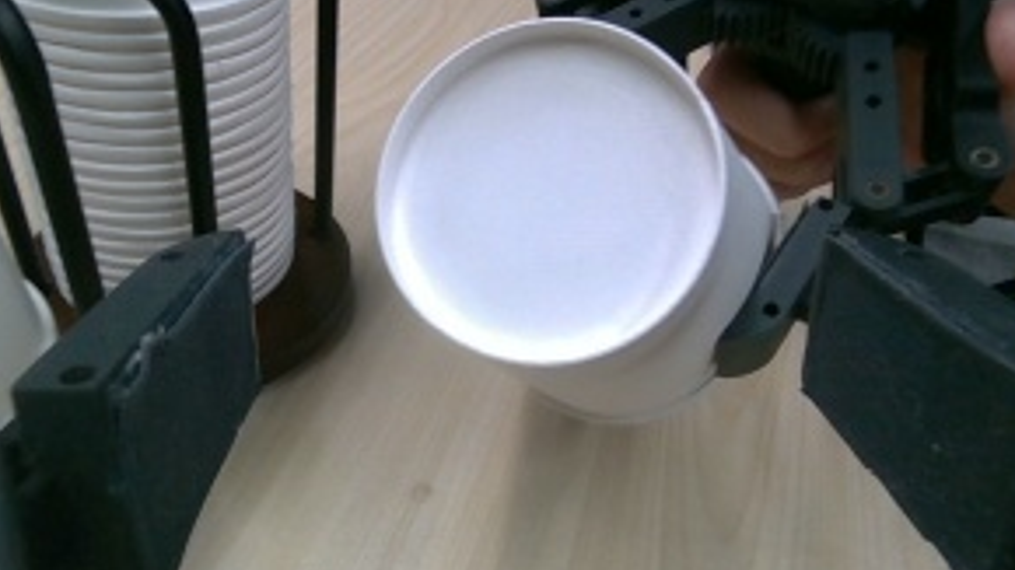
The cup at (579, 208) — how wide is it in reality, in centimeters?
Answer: Around 5.1 centimeters across.
